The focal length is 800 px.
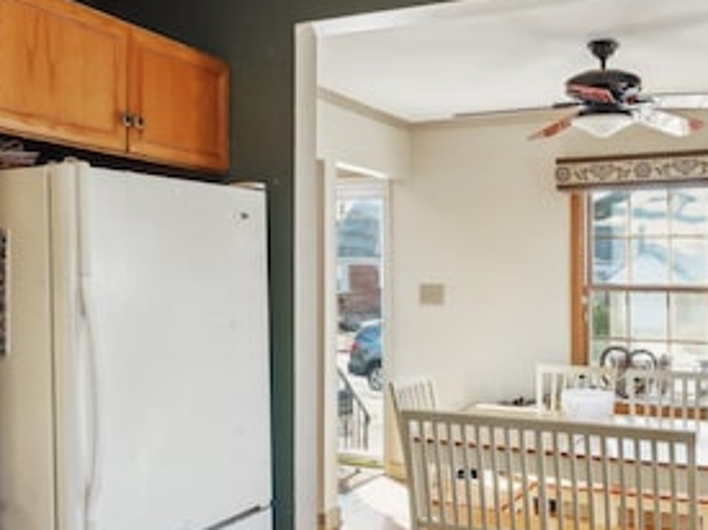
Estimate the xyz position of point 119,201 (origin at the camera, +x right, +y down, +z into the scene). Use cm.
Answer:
(-54, -15, 195)

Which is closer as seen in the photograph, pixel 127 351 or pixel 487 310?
pixel 127 351

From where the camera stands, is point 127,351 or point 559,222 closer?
point 127,351

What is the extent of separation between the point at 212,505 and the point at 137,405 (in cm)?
40

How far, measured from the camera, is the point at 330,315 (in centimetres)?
454

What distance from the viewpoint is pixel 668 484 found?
2426 millimetres

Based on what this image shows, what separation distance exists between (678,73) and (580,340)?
66.6 inches

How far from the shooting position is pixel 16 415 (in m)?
1.93

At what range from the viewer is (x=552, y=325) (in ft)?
15.8

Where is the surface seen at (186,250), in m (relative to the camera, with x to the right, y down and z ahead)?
(-0.43, -0.03, 2.14)

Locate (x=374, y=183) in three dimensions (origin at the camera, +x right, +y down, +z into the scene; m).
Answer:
(0.16, -0.54, 5.38)

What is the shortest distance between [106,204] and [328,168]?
2.59 meters

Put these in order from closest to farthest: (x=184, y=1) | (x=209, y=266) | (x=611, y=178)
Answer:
(x=209, y=266) < (x=184, y=1) < (x=611, y=178)

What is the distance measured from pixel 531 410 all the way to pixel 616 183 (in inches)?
57.2

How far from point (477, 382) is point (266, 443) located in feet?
9.36

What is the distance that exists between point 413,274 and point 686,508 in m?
2.96

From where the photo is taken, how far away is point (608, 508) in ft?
8.20

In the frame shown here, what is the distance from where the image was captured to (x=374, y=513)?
4.51 meters

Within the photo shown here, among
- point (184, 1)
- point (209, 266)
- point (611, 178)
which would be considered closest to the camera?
point (209, 266)

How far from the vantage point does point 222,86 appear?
8.56ft

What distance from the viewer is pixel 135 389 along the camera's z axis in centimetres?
198

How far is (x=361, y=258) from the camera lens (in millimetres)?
5447
